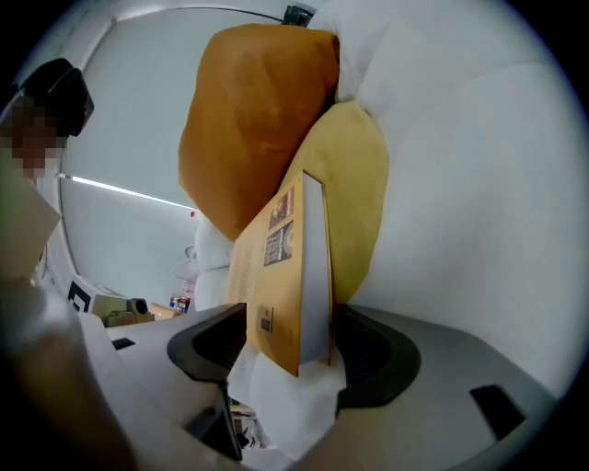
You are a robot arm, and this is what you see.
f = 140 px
Any pillow in view? (yes/no)
Yes
is the point at (243, 131) further away than 0.37 metres from cam
(yes/no)
No
Locate a yellow cushion with one point.
(360, 183)
